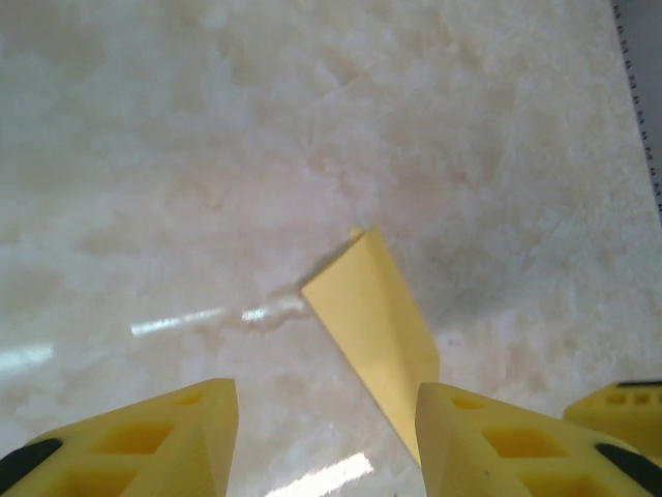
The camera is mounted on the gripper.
Determine whether point (107, 63) is positioned at a distance of less than 50 cm from the camera. Answer yes or no.
yes
Determine whether point (262, 409) is positioned at a distance of less than 10 cm from the camera. Answer yes or no.
no
Determine whether point (140, 53) is positioned at a distance of less than 52 cm from the camera. Answer yes or no.
yes
Determine whether point (94, 333) is positioned at a distance of less than 11 cm from the camera. Answer yes or no.
no
